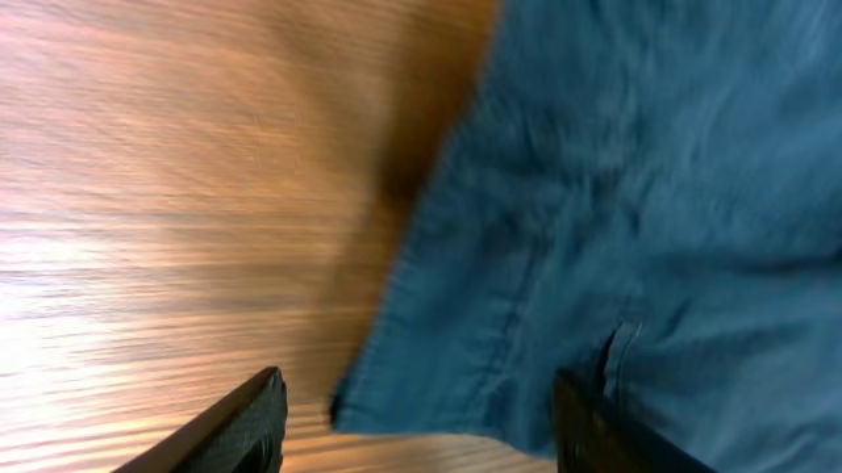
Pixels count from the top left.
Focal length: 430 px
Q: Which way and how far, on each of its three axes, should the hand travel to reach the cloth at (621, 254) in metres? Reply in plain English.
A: It's 0.071m to the right, 0.001m up and 0.061m forward.
